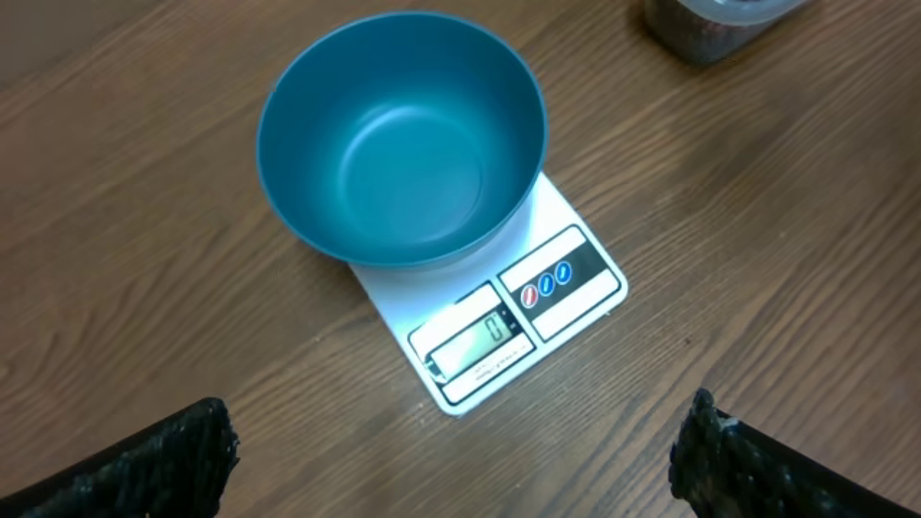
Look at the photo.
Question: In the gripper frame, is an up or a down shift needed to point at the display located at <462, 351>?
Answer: down

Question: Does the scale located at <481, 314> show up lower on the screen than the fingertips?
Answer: no

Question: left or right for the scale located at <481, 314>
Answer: right

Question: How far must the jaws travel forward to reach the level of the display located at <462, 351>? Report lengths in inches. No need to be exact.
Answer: 7 inches

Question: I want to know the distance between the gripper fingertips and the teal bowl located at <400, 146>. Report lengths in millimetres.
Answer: 269 millimetres

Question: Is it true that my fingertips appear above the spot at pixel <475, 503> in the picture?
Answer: yes

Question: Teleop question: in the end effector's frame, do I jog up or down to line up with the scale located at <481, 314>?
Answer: down

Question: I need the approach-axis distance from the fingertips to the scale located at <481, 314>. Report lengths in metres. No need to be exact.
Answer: 0.19 metres

